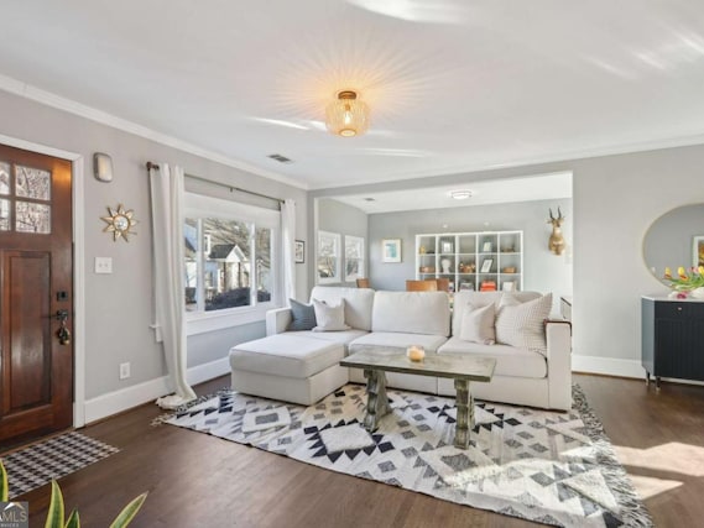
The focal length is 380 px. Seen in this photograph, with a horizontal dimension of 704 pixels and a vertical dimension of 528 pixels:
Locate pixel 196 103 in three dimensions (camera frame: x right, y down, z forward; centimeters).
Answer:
(-116, -119, 279)

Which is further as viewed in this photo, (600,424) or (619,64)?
(600,424)

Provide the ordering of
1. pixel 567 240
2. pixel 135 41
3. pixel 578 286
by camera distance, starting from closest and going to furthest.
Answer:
pixel 135 41
pixel 578 286
pixel 567 240

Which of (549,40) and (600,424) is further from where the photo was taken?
(600,424)

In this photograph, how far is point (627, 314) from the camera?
13.0 feet

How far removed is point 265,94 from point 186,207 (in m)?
1.65

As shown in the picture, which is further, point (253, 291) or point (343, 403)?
point (253, 291)

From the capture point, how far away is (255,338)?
462cm

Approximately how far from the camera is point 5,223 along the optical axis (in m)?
2.43

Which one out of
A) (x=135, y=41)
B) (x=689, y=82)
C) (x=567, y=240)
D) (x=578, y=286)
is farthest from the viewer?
(x=567, y=240)

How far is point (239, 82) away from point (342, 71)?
0.69 m

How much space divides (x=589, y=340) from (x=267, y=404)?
3.39m

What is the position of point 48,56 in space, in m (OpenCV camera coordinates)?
(-1.75, -1.20, 2.16)

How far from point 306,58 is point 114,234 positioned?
212 cm

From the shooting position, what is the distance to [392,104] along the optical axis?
9.25 feet

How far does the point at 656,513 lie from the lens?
1807 millimetres

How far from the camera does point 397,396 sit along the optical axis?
336 cm

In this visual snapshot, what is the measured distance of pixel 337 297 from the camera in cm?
436

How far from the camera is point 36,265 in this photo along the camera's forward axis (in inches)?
102

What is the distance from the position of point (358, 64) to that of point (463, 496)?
8.02 ft

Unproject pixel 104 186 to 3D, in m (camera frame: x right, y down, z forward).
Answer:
(-1.98, -0.62, 3.00)

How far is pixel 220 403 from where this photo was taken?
3.21 meters

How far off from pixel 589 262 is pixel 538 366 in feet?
5.50
